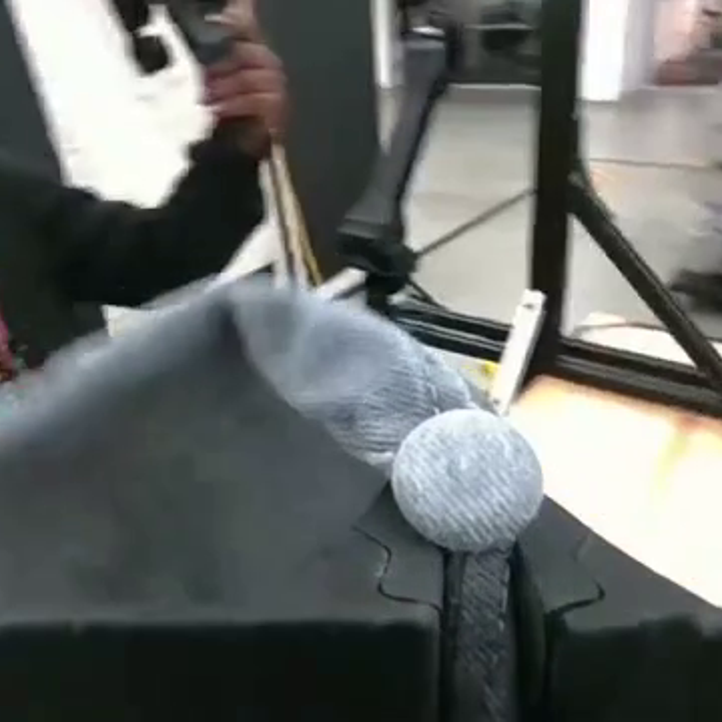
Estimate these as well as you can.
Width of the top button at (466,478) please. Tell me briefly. The top button at (466,478): about 1.8 centimeters.
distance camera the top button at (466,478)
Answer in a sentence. I'd say 7.6 centimeters.
